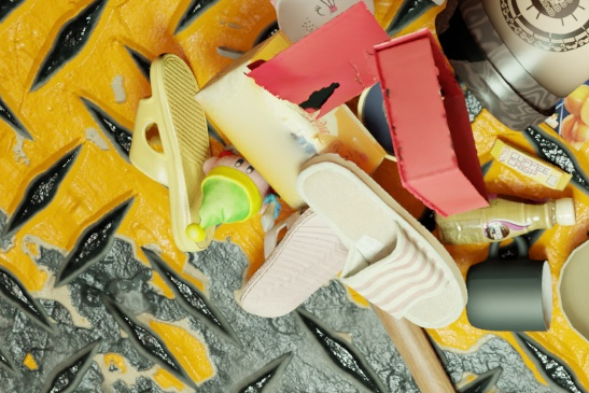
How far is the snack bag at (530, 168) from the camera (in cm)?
118.8
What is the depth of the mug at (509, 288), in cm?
120.0
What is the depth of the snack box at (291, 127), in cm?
116.6
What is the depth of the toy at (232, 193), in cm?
122.6
